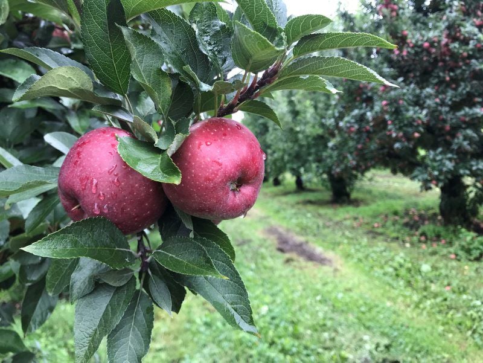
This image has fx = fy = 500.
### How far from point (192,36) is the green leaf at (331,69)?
about 115 mm

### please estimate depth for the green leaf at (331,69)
about 384 mm

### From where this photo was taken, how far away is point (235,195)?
about 415 mm

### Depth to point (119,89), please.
about 405 mm

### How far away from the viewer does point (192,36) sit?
about 404 mm

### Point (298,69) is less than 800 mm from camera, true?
yes

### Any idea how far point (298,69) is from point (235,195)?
about 113 mm

